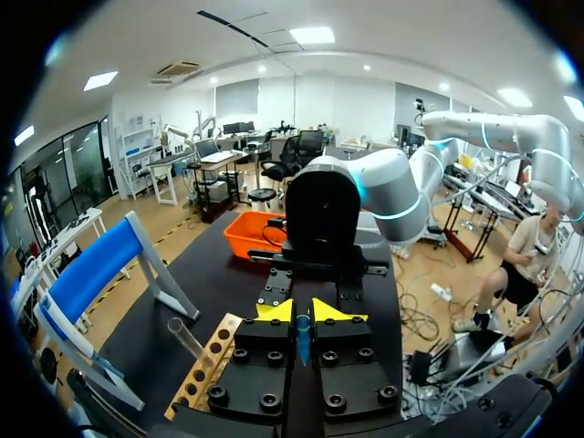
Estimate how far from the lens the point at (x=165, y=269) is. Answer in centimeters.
Maybe 31.7 centimeters.

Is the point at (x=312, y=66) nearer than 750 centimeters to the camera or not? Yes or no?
yes

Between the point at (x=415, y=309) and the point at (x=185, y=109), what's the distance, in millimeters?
The distance is about 6303 millimeters.

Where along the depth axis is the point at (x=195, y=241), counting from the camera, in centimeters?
The camera is 63.6 centimeters from the point at (x=195, y=241).

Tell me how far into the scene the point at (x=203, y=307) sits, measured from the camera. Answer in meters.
Roughly 0.411 meters from the viewpoint.

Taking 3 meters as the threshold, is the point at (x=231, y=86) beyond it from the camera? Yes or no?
yes

